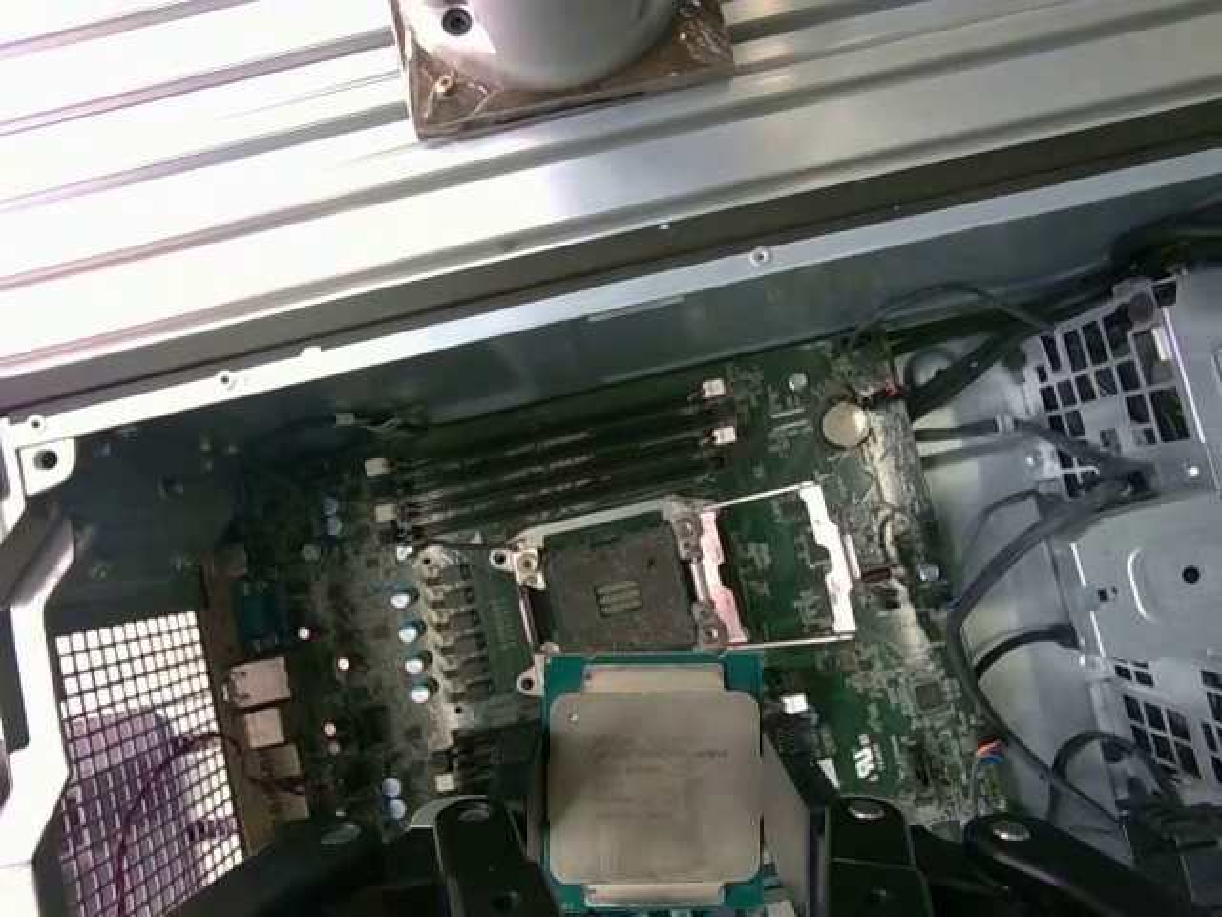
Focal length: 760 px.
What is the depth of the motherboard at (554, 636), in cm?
31.7
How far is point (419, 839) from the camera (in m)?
0.11
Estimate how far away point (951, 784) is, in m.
0.32
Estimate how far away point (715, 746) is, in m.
0.15
